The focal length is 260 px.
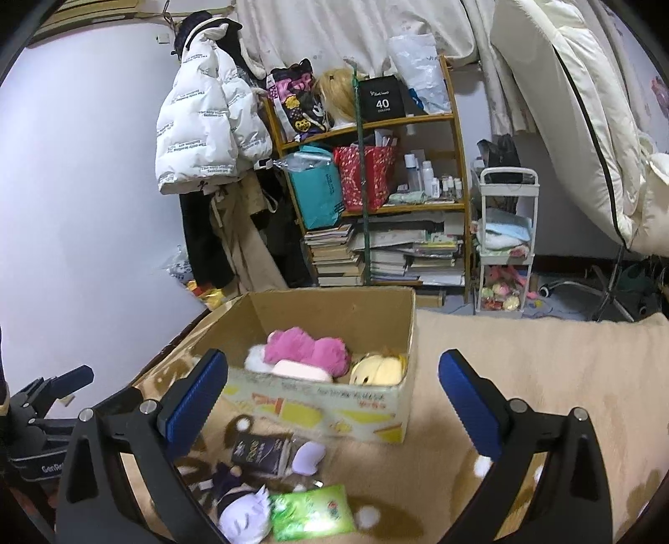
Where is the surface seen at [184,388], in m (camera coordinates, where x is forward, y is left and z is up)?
(0.074, 0.053, -0.039)

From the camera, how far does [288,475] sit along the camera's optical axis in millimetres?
218

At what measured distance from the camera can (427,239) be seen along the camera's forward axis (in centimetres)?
96.4

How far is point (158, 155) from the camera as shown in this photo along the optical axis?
25.15 inches

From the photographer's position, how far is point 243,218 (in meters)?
1.045

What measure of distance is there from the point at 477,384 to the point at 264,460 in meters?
0.255

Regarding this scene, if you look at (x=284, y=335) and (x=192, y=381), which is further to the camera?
(x=284, y=335)

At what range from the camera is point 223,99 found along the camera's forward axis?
699mm

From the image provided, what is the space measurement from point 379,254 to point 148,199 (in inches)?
43.48

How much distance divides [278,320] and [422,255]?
76.1cm

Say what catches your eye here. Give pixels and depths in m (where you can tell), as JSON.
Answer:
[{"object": "blanket", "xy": [522, 368], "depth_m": 0.259}, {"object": "green packet", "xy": [311, 512]}, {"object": "wooden shelf", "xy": [430, 207], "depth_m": 0.857}, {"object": "yellow plush", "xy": [376, 370], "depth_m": 0.239}, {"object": "white trolley", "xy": [506, 234], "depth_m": 0.685}, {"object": "dark packet", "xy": [259, 454], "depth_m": 0.233}]

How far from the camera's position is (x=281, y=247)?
1.219 metres

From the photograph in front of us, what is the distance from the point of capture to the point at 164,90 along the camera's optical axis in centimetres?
88.2

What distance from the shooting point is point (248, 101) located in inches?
29.70

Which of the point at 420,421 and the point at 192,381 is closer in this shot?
the point at 192,381

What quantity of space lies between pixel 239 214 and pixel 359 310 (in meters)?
0.889

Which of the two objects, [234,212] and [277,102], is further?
[234,212]

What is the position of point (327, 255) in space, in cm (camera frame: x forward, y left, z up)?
(109.7, 2.7, 9.3)
